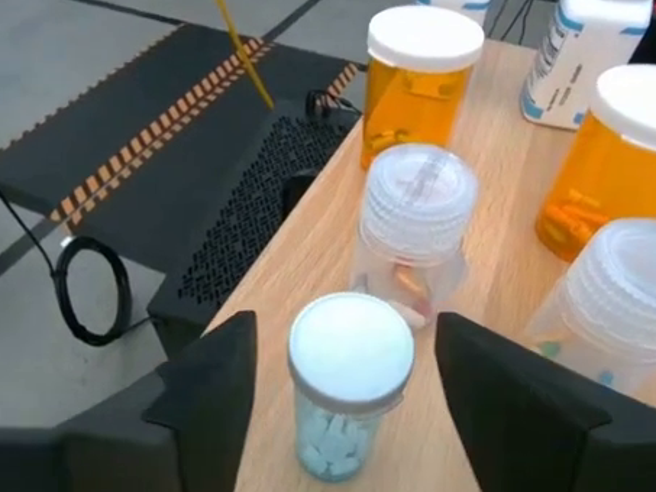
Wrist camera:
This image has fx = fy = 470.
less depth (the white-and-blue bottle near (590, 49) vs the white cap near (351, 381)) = white cap
